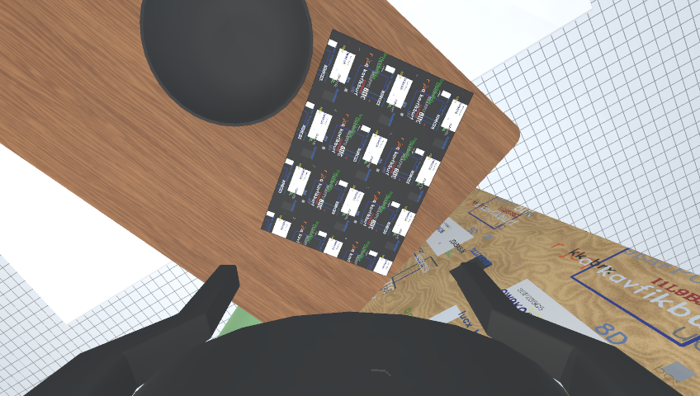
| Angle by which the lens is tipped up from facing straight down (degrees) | 12 |
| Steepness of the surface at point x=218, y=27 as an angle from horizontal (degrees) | 2 |
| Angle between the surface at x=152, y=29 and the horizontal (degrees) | 66 |
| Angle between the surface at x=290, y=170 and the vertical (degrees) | 90 |
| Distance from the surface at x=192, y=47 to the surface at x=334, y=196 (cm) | 21 |
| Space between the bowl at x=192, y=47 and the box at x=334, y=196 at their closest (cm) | 1 |
